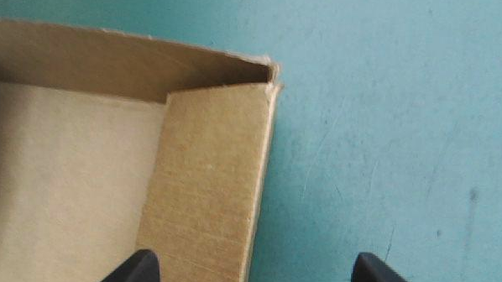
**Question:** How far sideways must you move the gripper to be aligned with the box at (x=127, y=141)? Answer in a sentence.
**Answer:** The TCP must translate sideways to align with the box at (x=127, y=141), by 9.9cm left.

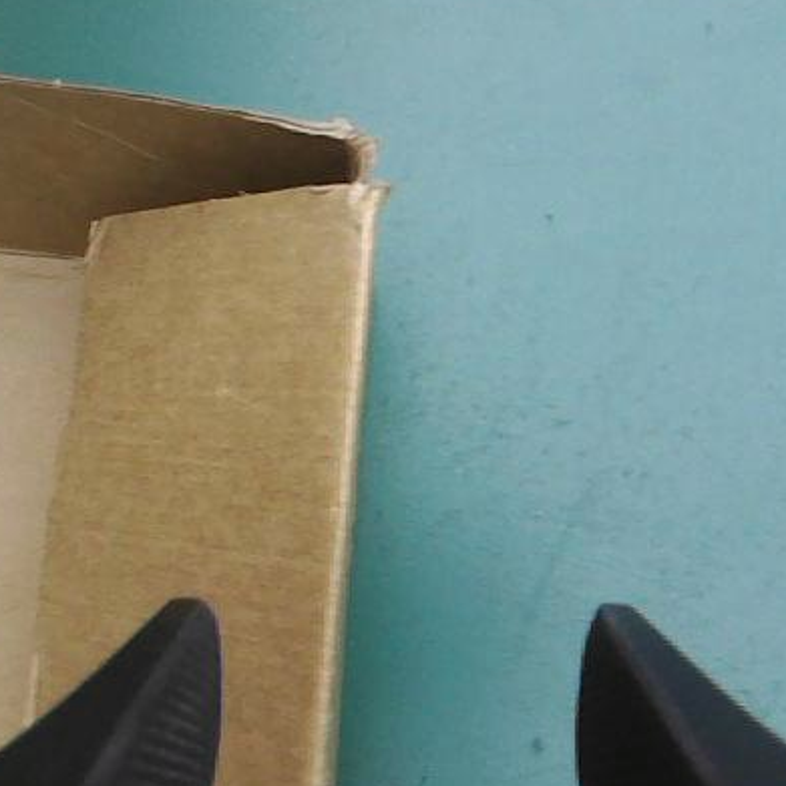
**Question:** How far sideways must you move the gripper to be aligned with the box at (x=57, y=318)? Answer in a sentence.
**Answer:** The TCP must translate sideways to align with the box at (x=57, y=318), by 11.1cm left.

